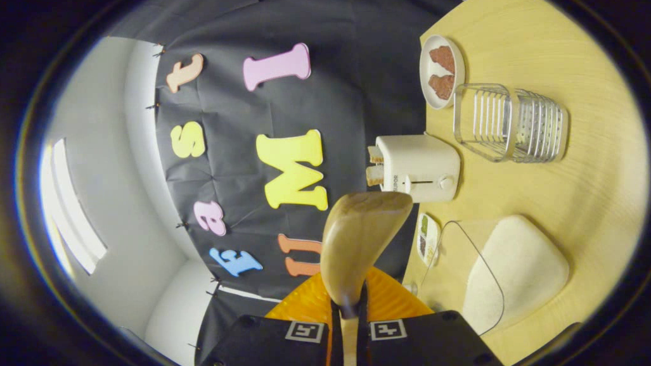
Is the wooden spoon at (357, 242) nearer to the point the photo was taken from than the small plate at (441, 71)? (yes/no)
yes
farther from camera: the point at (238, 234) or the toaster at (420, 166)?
point at (238, 234)
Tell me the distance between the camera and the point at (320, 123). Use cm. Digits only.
69.7
